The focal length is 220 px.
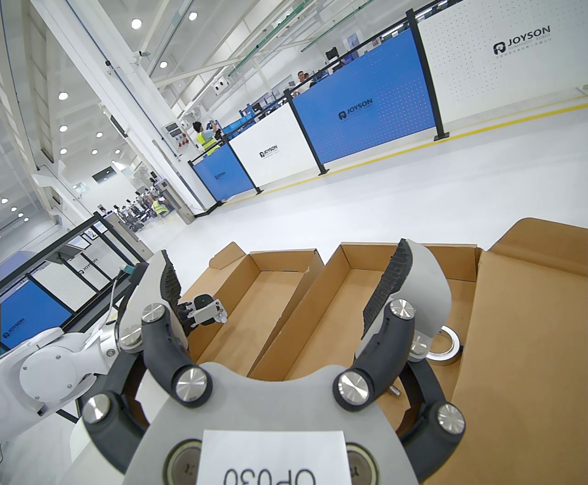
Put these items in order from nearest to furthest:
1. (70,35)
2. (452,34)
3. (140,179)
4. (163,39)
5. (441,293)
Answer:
1. (441,293)
2. (452,34)
3. (70,35)
4. (163,39)
5. (140,179)

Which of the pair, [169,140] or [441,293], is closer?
[441,293]

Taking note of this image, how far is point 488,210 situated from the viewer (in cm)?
118.9

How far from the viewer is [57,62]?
3344 millimetres

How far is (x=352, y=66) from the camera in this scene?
2.20 metres

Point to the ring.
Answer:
(443, 346)

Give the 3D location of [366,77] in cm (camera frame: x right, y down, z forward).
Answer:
(95.3, -172.8, 221.0)

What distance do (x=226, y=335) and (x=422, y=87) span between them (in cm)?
282.0

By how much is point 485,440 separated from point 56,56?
5751 millimetres

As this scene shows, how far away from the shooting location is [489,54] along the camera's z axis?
1591 mm

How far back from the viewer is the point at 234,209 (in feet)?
12.77

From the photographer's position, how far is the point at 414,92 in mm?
2095

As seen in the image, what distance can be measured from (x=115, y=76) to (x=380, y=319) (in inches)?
189.65

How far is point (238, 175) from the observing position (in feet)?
12.91

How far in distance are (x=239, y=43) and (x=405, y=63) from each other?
4.20m

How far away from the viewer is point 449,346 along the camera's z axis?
0.26 m

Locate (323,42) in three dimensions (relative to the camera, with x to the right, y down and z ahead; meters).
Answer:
(0.815, -3.434, 3.575)

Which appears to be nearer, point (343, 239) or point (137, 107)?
point (343, 239)
